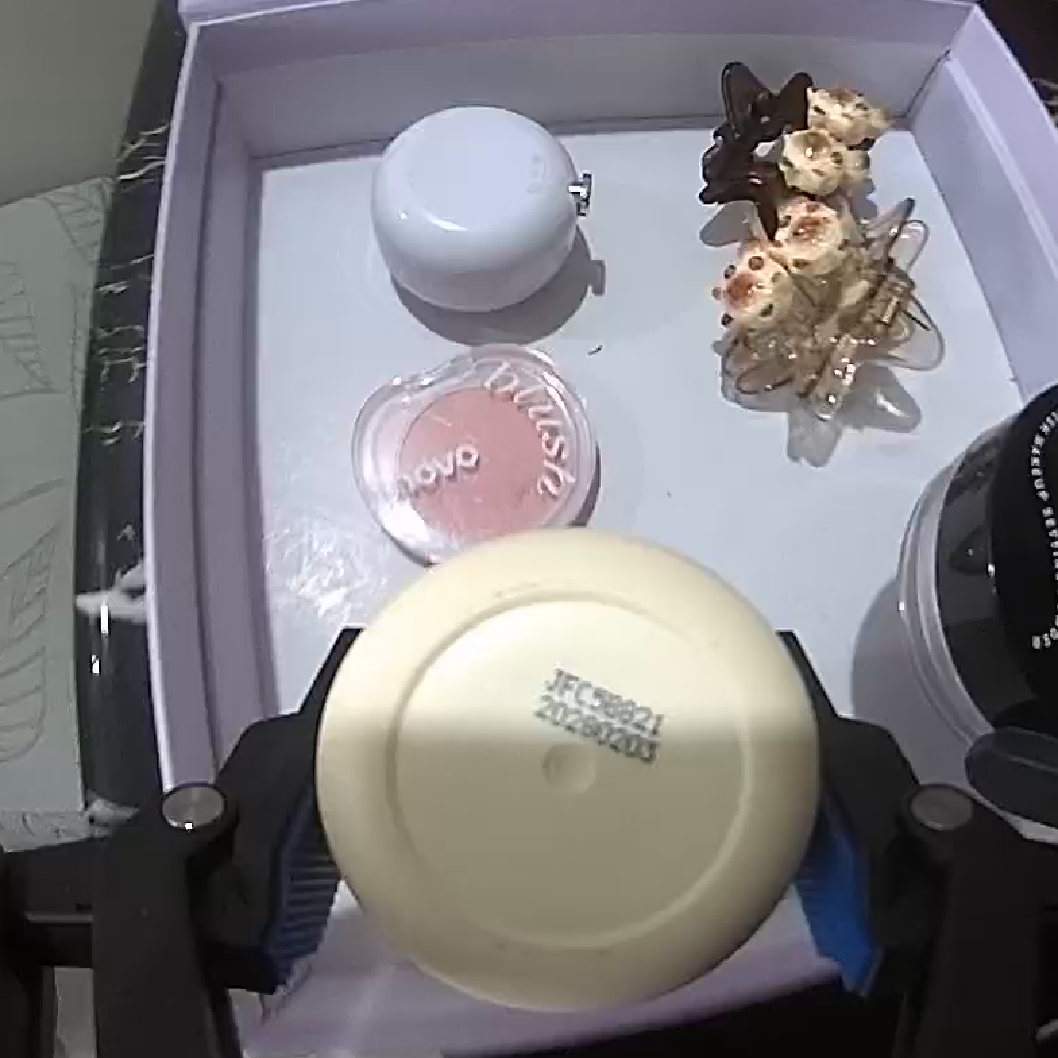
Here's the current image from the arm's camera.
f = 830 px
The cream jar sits 3.0 inches from the camera.
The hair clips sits 7.0 inches from the camera.
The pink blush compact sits 7.5 inches from the camera.
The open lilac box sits 6.6 inches from the camera.
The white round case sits 6.9 inches from the camera.
